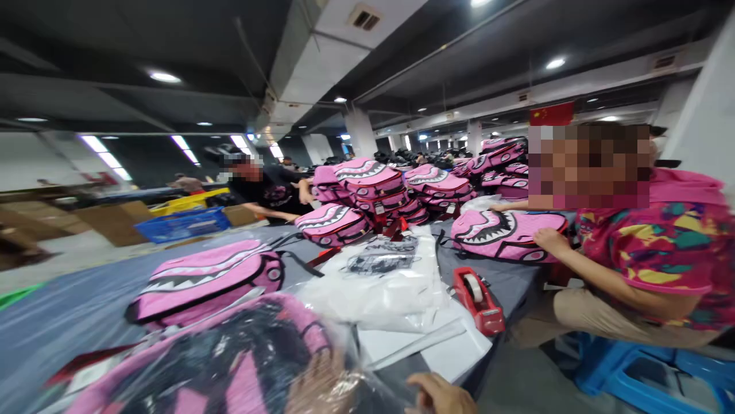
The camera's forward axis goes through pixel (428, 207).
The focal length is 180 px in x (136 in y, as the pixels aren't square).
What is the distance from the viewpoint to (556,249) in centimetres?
59.3

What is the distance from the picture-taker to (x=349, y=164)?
3.959 feet

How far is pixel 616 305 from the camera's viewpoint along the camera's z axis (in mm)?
523

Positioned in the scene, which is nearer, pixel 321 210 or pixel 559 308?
pixel 559 308

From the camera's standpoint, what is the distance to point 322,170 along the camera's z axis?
50.22 inches

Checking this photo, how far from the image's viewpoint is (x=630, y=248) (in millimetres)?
406

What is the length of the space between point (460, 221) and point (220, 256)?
1147 mm

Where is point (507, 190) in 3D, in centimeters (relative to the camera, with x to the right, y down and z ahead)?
(71.2, -20.6, 161.6)

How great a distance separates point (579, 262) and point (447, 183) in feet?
2.988

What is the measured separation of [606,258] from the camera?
18.95 inches

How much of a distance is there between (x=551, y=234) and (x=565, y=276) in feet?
0.895

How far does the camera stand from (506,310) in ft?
1.669

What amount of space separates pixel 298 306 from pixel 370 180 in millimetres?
818

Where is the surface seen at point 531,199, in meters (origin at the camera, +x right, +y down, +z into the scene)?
(0.544, -0.062, 0.942)

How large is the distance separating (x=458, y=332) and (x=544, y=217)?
0.658 meters

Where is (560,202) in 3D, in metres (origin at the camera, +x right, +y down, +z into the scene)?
(0.585, -0.033, 0.792)

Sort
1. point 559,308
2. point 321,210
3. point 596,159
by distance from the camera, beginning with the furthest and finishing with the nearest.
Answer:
point 321,210
point 559,308
point 596,159

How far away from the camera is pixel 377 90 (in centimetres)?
498.7

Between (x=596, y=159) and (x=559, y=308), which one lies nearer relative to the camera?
(x=596, y=159)

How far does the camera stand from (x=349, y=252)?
35.83 inches

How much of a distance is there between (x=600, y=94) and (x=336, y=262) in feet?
30.100

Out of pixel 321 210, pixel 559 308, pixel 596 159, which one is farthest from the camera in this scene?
pixel 321 210
